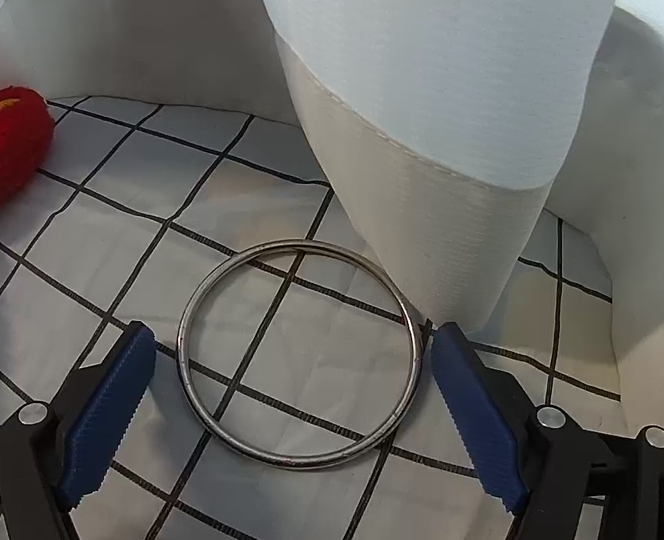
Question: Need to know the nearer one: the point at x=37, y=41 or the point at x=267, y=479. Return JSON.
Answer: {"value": "point at x=267, y=479"}

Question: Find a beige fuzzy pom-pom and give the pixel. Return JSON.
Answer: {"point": null}

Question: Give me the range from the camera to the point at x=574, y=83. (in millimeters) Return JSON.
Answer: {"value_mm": 52}

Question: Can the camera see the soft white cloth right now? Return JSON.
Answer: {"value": true}

